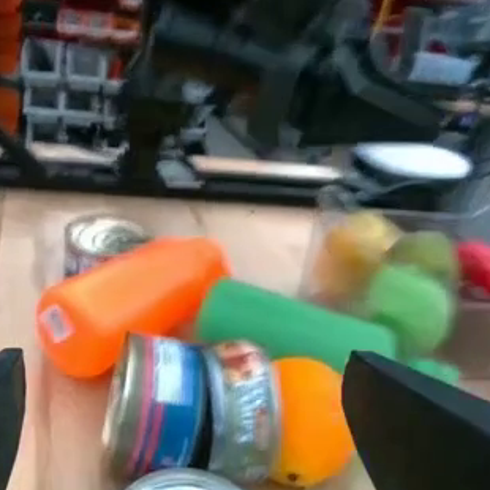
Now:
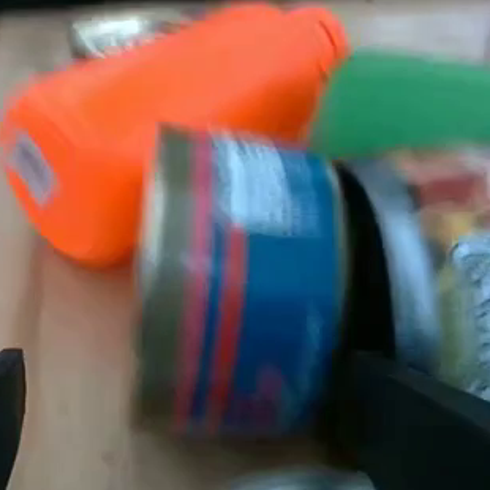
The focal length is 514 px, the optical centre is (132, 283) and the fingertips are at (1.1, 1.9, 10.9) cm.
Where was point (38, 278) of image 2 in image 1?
[47, 383]
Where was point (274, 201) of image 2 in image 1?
[174, 367]
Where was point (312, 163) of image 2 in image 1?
[190, 350]
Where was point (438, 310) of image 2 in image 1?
[226, 407]
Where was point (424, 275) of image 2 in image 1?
[223, 395]
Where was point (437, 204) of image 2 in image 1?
[229, 367]
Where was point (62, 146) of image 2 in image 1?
[77, 318]
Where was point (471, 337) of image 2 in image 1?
[238, 416]
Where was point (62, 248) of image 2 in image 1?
[67, 370]
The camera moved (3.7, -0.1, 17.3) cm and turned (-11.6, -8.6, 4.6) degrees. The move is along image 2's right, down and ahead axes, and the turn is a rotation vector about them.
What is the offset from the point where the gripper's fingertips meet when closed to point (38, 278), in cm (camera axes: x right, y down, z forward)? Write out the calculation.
Match in image 1: (47, 383)
Lens distortion: small
Without the rotation = (47, 383) rotated by (11.6, 8.6, -4.6) degrees = (130, 280)
Parallax in x = 130 - 38 = 92 px
Pixels from centre = 130 - 132 = -2 px
Depth = (focal length · move right - pixels from centre · move ahead) / parallax = (514 · 3.7 - (-2) · 17.3) / 92 = (1901.8 - (-34.6)) / 92 = 1936.4 / 92 = 21.0 cm
Right of the camera = (x - centre x) · depth / focal length = (38 - 132) · 21.0 / 514 = -3.8 cm
Down from the camera = (y - centre y) · depth / focal length = (278 - 283) · 21.0 / 514 = -0.2 cm
Offset = (right, down, depth) - fingertips = (-3.8, -0.2, 21.0) - (1.1, 1.9, 10.9) = (-4.9, -2.1, 10.1) cm
Between the fingers? no
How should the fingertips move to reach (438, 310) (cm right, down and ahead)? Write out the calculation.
Match in image 1: (226, 407)
Lens distortion: small
Without the rotation = (226, 407) rotated by (11.6, 8.6, -4.6) degrees = (311, 292)
Parallax in x = 311 - 438 = -127 px
Pixels from centre = 311 - 132 = 179 px
Depth = (focal length · move right - pixels from centre · move ahead) / parallax = (514 · 3.7 - 179 · 17.3) / (-127) = (1901.8 - 3096.7) / (-127) = -1194.9 / (-127) = 9.4 cm
Right of the camera = (x - centre x) · depth / focal length = (438 - 132) · 9.4 / 514 = 5.6 cm
Down from the camera = (y - centre y) · depth / focal length = (310 - 283) · 9.4 / 514 = 0.5 cm
Offset = (right, down, depth) - fingertips = (5.6, 0.5, 9.4) - (1.1, 1.9, 10.9) = (4.5, -1.4, -1.5) cm
Between the fingers? maybe
